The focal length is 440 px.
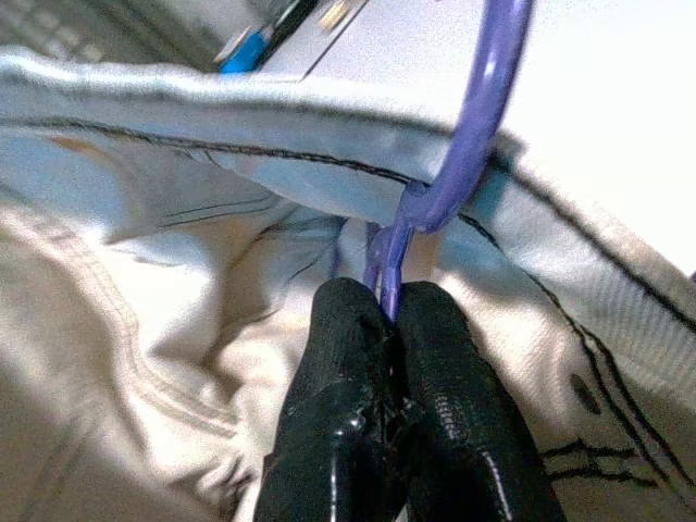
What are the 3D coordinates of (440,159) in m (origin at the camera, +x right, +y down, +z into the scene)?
(0.014, -0.015, 0.068)

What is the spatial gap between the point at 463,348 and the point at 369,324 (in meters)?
0.016

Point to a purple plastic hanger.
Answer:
[457, 163]

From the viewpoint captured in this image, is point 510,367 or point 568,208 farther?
point 510,367

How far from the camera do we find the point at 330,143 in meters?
0.076

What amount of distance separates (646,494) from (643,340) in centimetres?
4.0

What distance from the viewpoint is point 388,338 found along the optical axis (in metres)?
0.074

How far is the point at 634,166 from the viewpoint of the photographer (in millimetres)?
176

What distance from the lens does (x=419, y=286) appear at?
90 mm

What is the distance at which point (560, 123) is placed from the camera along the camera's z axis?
8.83 inches

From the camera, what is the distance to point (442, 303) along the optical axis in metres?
0.082

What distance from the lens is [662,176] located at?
164 millimetres

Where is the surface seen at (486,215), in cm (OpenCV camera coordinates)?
(2.3, -0.7, 7.2)

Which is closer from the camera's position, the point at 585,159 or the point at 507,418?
the point at 507,418

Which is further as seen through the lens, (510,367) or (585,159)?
(585,159)

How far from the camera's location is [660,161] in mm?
169

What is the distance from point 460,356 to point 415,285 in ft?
0.080

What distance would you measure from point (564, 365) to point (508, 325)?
0.049 ft
